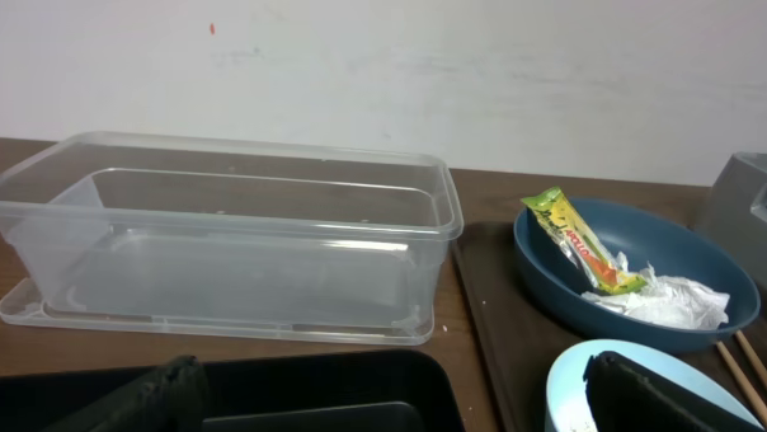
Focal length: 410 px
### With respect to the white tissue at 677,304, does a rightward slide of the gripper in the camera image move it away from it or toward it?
Toward it

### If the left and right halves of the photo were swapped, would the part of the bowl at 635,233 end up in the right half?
No

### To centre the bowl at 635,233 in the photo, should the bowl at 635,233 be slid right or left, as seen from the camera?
Left

